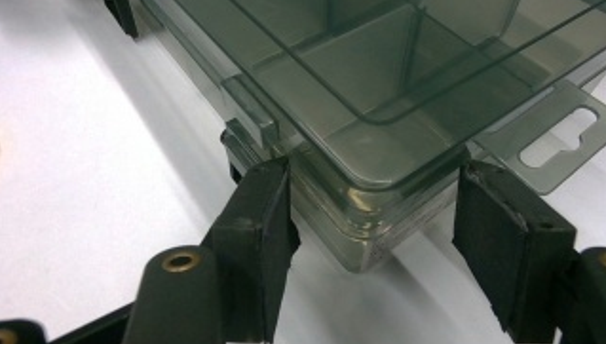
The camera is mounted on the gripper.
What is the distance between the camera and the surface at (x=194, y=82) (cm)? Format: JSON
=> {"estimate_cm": 16.8}
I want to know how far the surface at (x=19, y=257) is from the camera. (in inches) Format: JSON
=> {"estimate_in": 5.2}
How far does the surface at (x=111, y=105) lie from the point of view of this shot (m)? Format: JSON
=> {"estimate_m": 0.167}
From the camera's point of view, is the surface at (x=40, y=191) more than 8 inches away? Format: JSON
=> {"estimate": false}
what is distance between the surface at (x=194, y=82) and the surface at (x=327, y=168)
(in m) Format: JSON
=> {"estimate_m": 0.106}
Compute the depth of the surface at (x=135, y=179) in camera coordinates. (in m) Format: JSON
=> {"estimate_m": 0.147}
